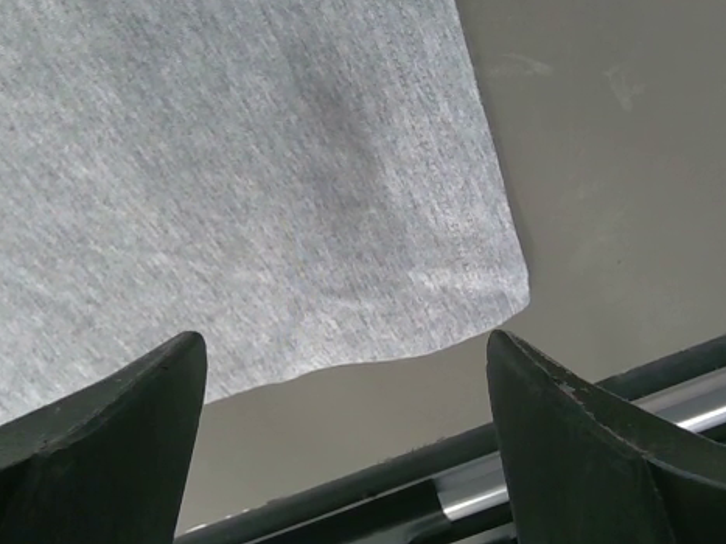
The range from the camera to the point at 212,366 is 22 centimeters.
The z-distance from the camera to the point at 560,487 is 10 centimeters.
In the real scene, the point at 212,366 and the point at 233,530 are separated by 10 centimeters, point to point.
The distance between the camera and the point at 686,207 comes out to 21 centimeters.
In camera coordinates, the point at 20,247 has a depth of 19 centimeters.
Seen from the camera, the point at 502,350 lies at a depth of 13 centimeters.
